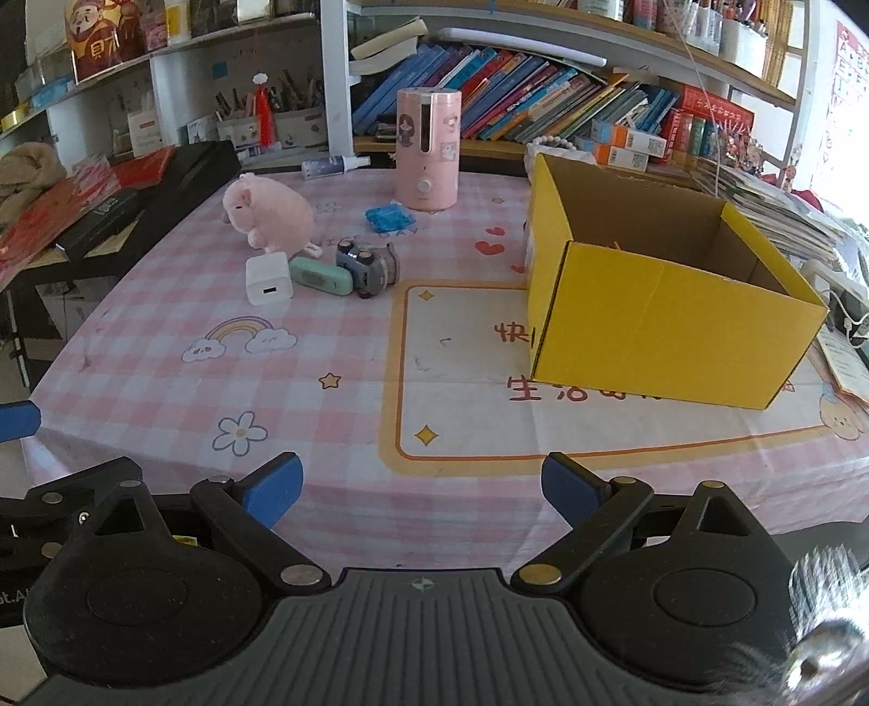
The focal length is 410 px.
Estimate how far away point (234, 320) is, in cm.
35.1
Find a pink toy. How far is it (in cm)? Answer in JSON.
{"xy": [276, 216], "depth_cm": 38.5}
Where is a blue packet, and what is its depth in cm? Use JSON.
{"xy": [387, 219], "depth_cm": 46.7}
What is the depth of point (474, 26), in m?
0.59
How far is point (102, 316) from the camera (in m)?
0.36
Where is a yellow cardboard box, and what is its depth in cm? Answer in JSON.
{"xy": [656, 290], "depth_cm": 22.3}
